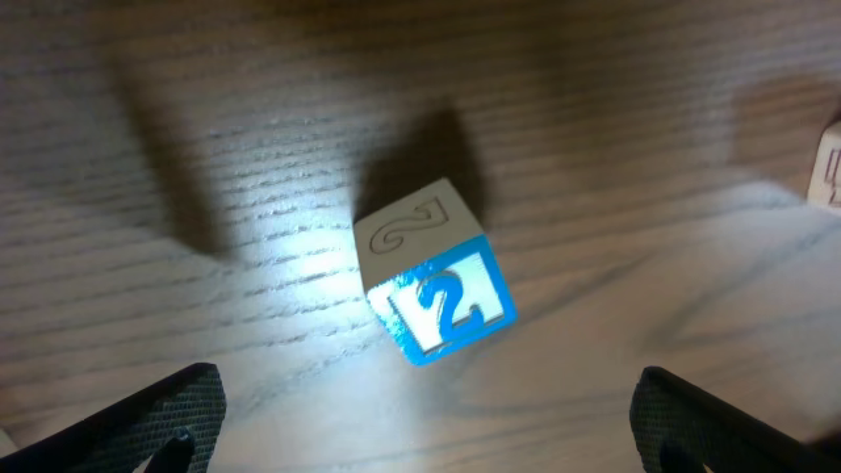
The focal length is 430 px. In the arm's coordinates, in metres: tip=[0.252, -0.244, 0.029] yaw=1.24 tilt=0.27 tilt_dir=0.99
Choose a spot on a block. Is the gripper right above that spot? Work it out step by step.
Block: pixel (434, 283)
Going straight down, the gripper lands at: (408, 354)
Offset right in the image ≈ 0.006 m
Offset up in the image ≈ 0.021 m
Image right, in the arm's axes = (cos(yaw), sin(yaw)) = (cos(1.24), sin(1.24)) = (0.325, 0.946)
Image up, in the arm's axes = (-sin(yaw), cos(yaw)) = (-0.946, 0.325)
Move = offset right × image right + offset up × image up = 0.006 × (0.325, 0.946) + 0.021 × (-0.946, 0.325) = (-0.018, 0.013) m
Target = tip + move = (0.252, -0.244) + (-0.018, 0.013) = (0.234, -0.231) m
Distance to move = √((-0.018)² + 0.013²) = 0.022 m
Lined up (within 0.02 m)? 0.022 ≥ 0.02, so no
